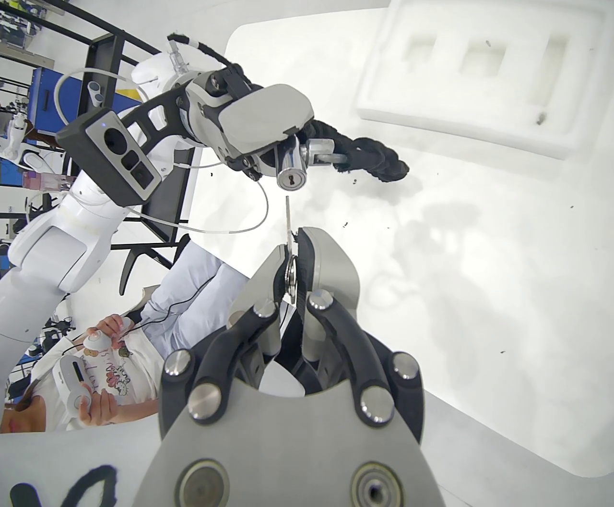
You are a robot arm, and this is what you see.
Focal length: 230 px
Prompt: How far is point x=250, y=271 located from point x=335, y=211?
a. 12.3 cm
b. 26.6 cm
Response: b

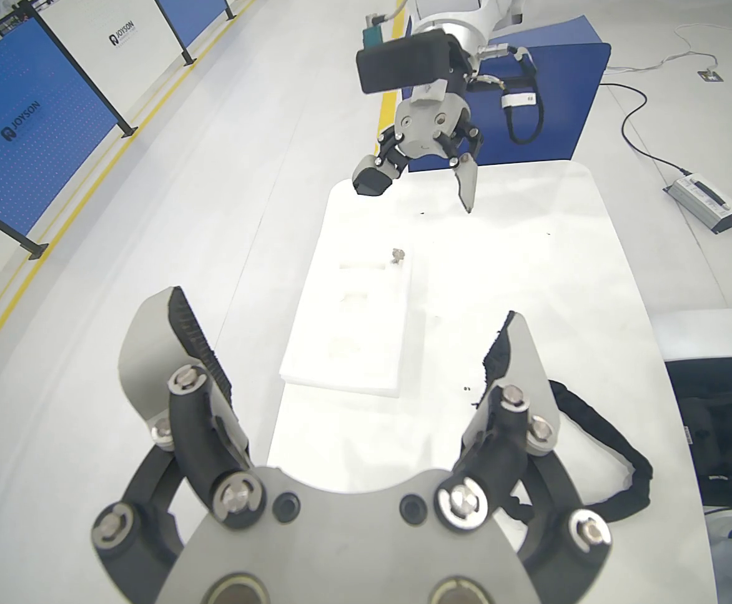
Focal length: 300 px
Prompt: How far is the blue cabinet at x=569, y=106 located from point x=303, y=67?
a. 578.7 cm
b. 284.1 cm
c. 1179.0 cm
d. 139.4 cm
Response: b

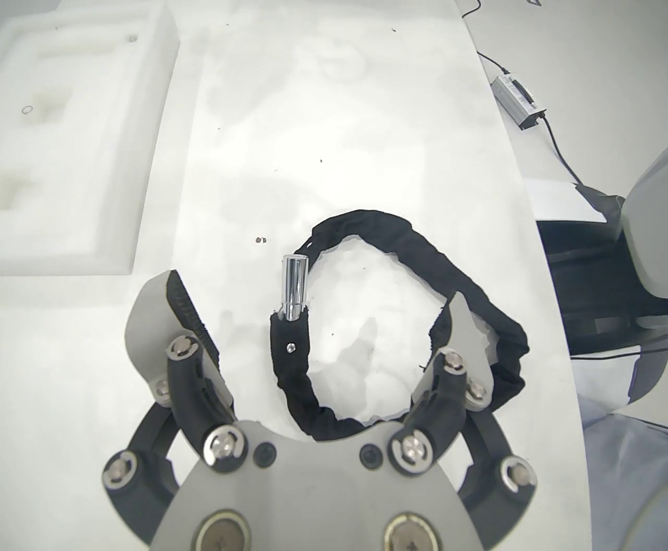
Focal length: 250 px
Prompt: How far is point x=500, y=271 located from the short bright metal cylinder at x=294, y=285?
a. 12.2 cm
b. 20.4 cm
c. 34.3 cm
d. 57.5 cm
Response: b

